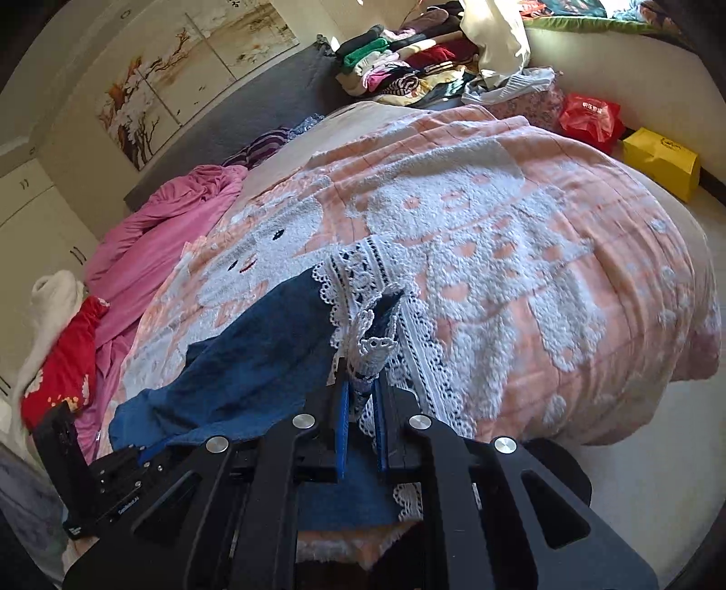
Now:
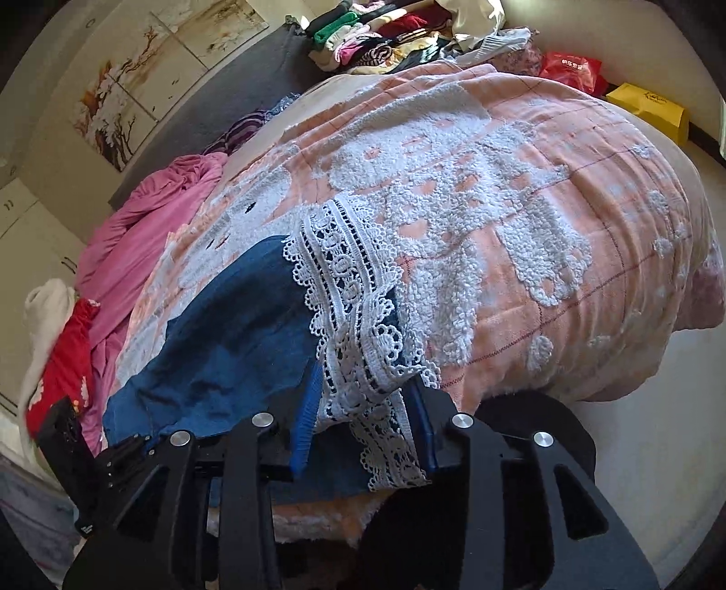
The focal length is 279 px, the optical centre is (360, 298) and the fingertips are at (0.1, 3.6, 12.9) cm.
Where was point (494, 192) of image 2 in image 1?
[528, 262]
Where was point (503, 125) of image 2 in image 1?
[537, 189]
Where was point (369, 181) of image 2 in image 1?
[410, 233]
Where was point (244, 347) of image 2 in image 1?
[270, 376]
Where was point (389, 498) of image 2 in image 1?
[411, 528]
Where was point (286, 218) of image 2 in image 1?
[319, 255]
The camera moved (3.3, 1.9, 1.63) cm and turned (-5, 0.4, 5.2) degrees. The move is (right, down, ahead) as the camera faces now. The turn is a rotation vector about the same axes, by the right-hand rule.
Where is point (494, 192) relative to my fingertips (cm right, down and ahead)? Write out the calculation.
Same point in image 1: (528, 262)
Lens distortion: too large to triangulate
Depth by eye ≈ 17.3 cm
Right of the camera ≈ 9.6 cm
Down from the camera ≈ -7.6 cm
Offset = (right, down, depth) − fingertips = (9.6, -7.6, 17.3) − (0.1, 3.6, 12.9) = (9.5, -11.2, 4.4) cm
Between the fingers? no
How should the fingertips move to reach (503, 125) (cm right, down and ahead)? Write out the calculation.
Same point in image 1: (537, 189)
Lens distortion: too large to triangulate
Depth by eye ≈ 21.0 cm
Right of the camera ≈ 14.2 cm
Down from the camera ≈ -17.2 cm
Offset = (right, down, depth) − fingertips = (14.2, -17.2, 21.0) − (0.1, 3.6, 12.9) = (14.1, -20.8, 8.1) cm
Between the fingers? no
